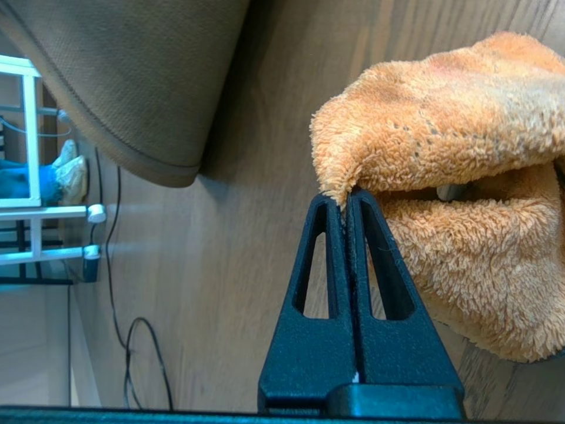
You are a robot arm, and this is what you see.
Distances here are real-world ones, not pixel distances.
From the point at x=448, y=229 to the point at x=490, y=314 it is 3.9 cm.
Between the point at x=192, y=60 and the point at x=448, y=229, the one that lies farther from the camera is the point at x=192, y=60.
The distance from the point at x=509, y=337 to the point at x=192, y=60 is 31.4 cm.
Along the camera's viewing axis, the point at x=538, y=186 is 13.3 cm out.
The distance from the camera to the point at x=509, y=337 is 14.0 cm.
